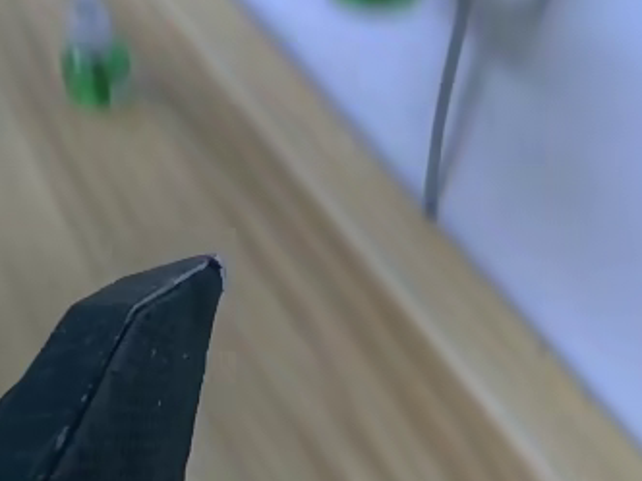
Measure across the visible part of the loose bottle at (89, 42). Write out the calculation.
Real size ≈ 3.6 cm
Opposite edges: (64, 42), (122, 42)
Apparent size = 122 - 64 = 58 px
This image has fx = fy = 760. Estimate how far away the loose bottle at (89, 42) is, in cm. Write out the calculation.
Distance from the camera = focal length * real size / apparent size = 760 * 3.6 / 58 = 47.2 cm
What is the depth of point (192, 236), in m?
0.443
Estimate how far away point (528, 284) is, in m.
0.424
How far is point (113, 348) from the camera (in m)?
0.070
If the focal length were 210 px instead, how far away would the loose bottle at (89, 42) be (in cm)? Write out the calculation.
Distance from the camera = focal length * real size / apparent size = 210 * 3.6 / 58 = 13.0 cm
